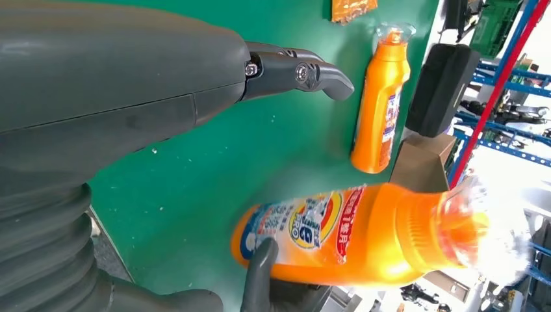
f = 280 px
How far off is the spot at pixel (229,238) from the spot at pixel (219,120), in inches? 7.7 inches or so.
